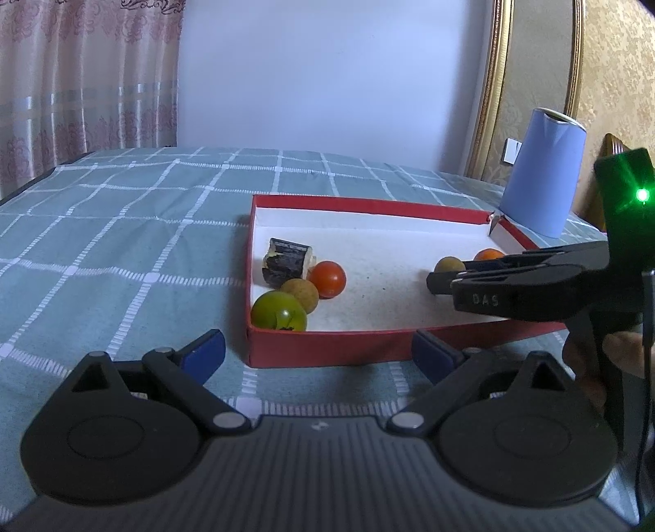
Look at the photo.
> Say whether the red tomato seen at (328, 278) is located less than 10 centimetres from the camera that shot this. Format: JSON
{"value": false}
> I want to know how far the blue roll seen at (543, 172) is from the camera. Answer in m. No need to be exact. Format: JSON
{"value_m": 0.42}
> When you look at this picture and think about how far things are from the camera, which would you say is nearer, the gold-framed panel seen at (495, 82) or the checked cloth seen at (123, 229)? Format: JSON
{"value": "checked cloth"}
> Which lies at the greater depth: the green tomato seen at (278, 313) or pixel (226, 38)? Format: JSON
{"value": "pixel (226, 38)"}
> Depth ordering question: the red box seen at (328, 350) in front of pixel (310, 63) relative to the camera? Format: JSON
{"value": true}
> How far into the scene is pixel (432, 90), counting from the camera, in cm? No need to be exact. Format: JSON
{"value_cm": 94}
